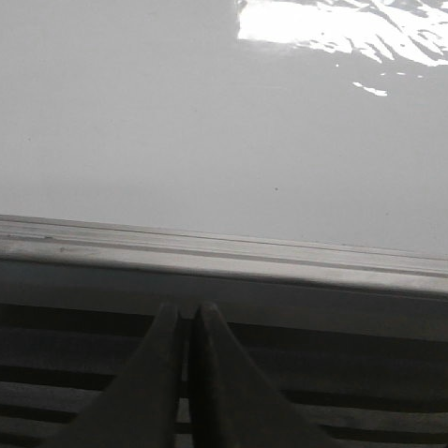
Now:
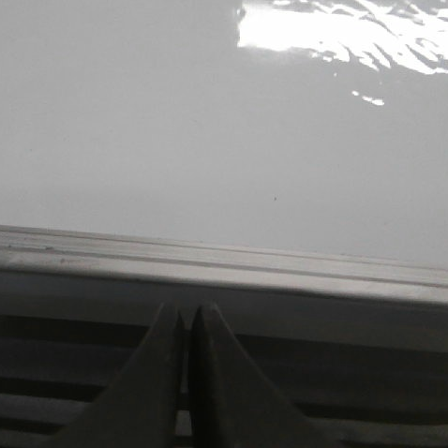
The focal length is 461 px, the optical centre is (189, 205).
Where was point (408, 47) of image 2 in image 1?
[410, 39]
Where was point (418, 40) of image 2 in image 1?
[421, 32]
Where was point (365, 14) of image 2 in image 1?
[368, 6]
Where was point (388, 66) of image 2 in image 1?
[391, 57]
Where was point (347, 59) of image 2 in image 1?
[349, 50]
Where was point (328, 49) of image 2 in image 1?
[330, 40]
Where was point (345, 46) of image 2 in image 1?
[347, 37]
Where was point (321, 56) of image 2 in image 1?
[322, 47]
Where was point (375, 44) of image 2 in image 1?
[377, 36]
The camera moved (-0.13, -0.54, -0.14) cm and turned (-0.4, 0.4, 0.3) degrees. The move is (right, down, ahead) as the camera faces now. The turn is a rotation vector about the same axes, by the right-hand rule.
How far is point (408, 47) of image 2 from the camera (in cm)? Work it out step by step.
Match in image 1: (410, 39)
Lens distortion: small
With the camera's turn undone = (410, 39) rotated by (0.4, -0.4, -0.3) degrees = (406, 35)
Parallax in y = 35 - 47 = -12 px
Pixels from centre = 35 - 205 = -170 px
Depth = (focal length * move down - pixels from centre * move ahead) / parallax = (461 * (-0.54) - (-170) * (-0.14)) / (-12) = (-248.94 - 23.8) / (-12) = -272.74 / (-12) = 22.7 cm
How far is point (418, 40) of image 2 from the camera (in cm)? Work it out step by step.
Match in image 1: (421, 32)
Lens distortion: small
With the camera's turn undone = (421, 32) rotated by (0.4, -0.4, -0.3) degrees = (417, 28)
Parallax in y = 28 - 40 = -12 px
Pixels from centre = 28 - 205 = -177 px
Depth = (focal length * move down - pixels from centre * move ahead) / parallax = (461 * (-0.54) - (-177) * (-0.14)) / (-12) = (-248.94 - 24.78) / (-12) = -273.72 / (-12) = 22.8 cm
